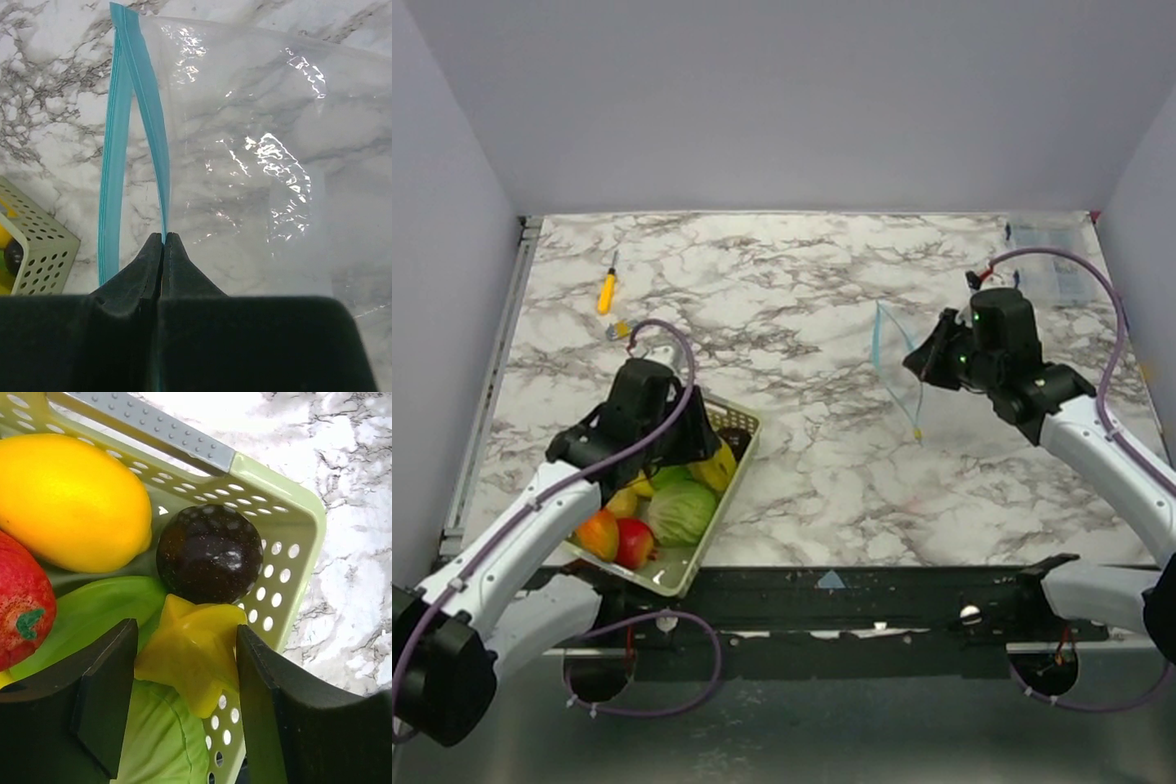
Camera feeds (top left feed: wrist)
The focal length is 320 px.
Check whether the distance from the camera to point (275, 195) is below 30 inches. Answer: yes
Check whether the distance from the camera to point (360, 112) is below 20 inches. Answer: yes
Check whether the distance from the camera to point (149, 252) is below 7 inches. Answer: yes
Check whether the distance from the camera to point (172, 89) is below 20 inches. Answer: yes
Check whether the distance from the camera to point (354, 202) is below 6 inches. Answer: no
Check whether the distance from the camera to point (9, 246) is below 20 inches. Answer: yes
